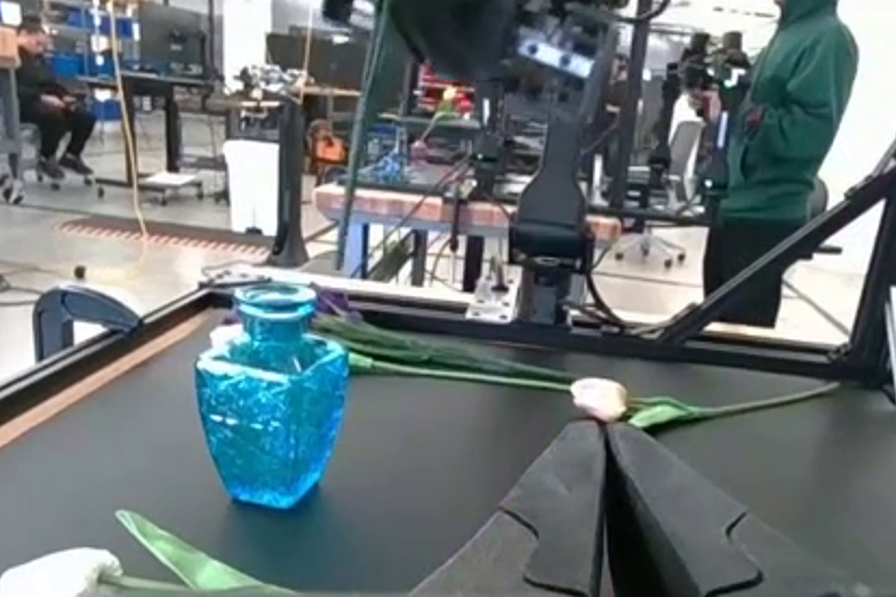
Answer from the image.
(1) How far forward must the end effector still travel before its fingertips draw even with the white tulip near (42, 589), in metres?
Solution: 0.164 metres.
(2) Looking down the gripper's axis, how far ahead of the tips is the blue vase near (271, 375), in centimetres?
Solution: 25.8 centimetres.
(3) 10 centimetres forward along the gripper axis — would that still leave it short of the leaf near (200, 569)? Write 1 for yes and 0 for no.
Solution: 1
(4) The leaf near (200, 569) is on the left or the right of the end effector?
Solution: Left.
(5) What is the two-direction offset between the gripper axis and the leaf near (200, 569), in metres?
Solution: Left 0.175 metres and down 0.163 metres.
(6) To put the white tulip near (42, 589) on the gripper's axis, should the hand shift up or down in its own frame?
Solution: Down.
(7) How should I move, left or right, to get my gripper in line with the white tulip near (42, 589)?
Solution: Left.
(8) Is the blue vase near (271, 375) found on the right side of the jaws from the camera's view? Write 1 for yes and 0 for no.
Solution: 0
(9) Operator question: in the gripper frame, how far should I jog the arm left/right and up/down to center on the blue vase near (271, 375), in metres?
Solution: Left 0.161 metres and down 0.096 metres.
